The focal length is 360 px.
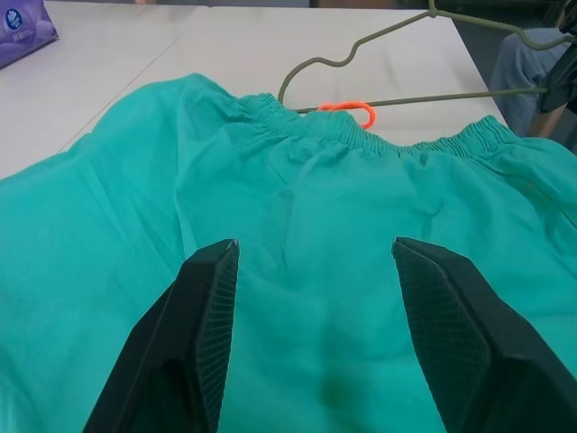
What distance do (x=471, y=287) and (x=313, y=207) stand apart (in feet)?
0.438

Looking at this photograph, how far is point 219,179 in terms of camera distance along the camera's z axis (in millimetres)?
227

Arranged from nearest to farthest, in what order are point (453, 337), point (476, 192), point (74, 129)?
point (453, 337), point (476, 192), point (74, 129)

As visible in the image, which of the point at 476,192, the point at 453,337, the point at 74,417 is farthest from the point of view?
the point at 476,192

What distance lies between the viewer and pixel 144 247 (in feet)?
0.662

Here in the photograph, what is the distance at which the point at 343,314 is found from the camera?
16.4 centimetres

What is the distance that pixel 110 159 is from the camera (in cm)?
22.6

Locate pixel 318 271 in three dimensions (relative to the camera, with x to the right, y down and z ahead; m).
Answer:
(0.015, 0.027, 0.178)

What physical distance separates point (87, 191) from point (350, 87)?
27.4 centimetres

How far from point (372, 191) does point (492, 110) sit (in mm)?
211

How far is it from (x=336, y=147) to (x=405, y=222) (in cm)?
7.2

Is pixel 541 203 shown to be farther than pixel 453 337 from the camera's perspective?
Yes

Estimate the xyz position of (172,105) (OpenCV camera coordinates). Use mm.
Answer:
(-85, -83, 260)

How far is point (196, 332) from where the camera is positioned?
0.063 metres

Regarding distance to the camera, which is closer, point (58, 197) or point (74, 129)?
point (58, 197)

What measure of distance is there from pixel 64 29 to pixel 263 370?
0.606 metres

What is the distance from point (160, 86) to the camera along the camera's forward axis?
0.275 meters

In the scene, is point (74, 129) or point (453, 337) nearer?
point (453, 337)

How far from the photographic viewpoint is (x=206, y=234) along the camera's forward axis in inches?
7.87

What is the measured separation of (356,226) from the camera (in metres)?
0.195

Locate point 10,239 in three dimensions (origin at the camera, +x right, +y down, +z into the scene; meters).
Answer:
(-0.159, 0.012, 0.201)

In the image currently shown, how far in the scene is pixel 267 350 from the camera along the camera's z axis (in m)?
0.154

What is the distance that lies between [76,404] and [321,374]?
105mm
